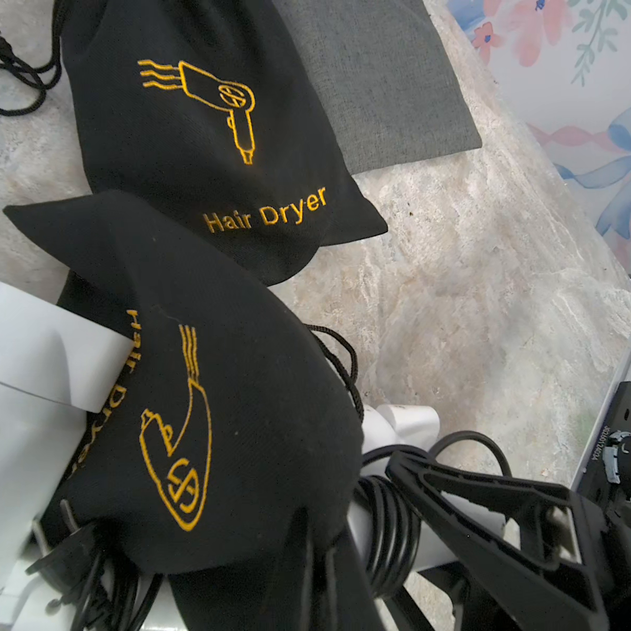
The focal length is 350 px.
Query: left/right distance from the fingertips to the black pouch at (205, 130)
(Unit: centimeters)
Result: Left 6.6 cm
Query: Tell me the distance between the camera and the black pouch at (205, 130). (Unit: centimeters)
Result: Around 20.6 cm
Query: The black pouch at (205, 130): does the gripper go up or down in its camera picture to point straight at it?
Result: Up
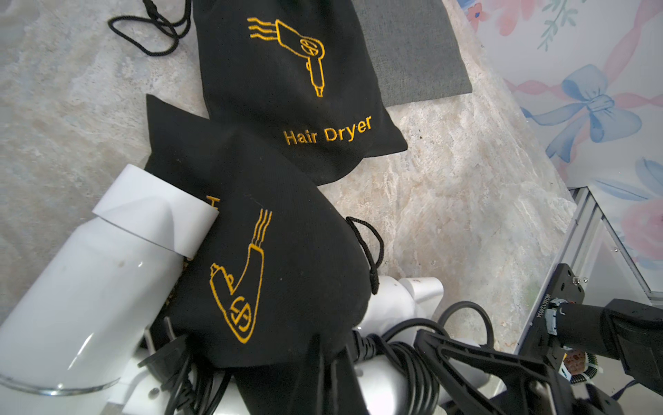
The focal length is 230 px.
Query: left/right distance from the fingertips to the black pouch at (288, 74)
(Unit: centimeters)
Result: Left 3.1 cm
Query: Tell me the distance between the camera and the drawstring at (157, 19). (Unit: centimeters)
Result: Around 22.7 cm
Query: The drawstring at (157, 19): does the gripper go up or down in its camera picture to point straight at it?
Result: Up
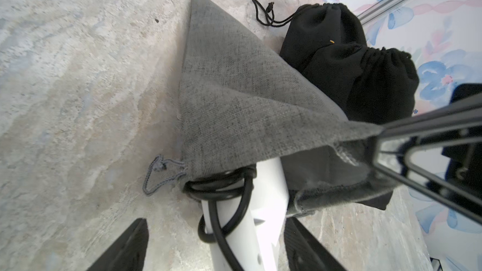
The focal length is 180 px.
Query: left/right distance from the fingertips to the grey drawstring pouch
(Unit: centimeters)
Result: Right 2.7 cm
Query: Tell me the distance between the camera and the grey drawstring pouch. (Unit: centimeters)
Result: Around 15.3 cm
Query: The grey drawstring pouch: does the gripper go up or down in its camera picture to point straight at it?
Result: Up
